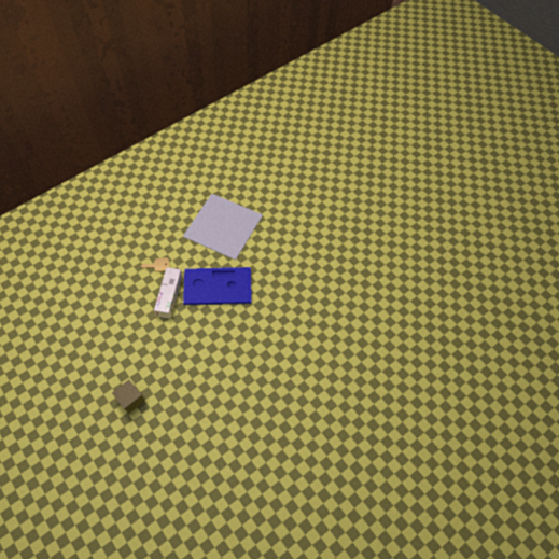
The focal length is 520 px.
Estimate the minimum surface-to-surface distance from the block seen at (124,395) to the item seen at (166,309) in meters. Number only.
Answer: 0.120
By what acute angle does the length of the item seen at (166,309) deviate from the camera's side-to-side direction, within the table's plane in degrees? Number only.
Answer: 81
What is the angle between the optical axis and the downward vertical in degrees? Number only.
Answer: 29
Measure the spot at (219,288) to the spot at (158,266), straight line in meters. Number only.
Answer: 0.115
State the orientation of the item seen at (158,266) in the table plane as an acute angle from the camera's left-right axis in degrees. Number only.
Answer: 5
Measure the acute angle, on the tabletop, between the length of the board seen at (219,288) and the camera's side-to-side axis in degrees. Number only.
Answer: 3
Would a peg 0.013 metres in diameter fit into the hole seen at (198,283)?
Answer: yes
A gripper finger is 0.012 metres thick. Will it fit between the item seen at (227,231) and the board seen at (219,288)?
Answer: yes
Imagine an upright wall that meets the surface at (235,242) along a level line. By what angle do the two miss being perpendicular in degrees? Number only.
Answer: 0
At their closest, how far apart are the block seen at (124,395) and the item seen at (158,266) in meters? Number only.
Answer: 0.203
